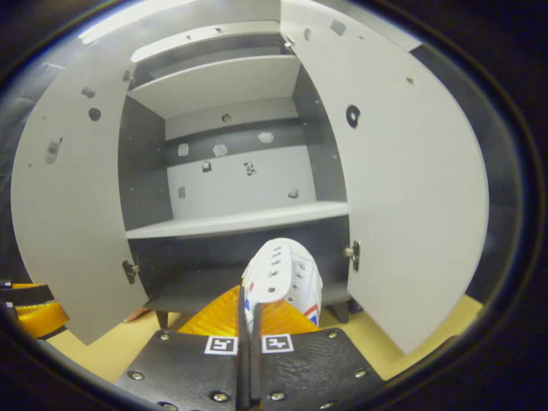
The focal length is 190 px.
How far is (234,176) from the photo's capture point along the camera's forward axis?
1.958 ft

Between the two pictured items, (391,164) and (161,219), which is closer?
(391,164)

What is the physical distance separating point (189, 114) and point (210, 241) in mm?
529

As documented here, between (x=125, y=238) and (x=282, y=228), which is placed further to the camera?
(x=282, y=228)

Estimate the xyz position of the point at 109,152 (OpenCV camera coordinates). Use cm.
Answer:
(-34.8, -13.7, 26.0)

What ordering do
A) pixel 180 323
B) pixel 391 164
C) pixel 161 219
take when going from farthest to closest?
pixel 161 219 > pixel 180 323 > pixel 391 164

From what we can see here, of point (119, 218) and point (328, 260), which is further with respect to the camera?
point (328, 260)

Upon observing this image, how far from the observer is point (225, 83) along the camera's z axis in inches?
16.69

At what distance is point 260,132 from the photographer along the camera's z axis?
58.6 centimetres

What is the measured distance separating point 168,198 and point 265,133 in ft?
1.397

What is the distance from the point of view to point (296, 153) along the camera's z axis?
1.987ft

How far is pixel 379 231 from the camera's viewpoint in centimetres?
22.3

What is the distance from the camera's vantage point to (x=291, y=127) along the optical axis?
594mm

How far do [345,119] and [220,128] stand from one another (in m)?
0.458

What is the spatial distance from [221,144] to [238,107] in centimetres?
17.6

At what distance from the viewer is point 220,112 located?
55.9 centimetres

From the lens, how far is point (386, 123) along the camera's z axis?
0.164 metres

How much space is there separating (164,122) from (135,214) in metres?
0.431

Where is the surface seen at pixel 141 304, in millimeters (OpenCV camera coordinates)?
(-285, 255, 271)

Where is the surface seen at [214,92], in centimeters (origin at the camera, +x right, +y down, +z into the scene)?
(-17.4, -41.5, 46.2)

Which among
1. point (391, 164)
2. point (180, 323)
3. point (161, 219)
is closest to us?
point (391, 164)

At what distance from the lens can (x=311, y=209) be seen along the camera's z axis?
1.068ft

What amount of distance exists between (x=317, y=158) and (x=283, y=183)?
160mm
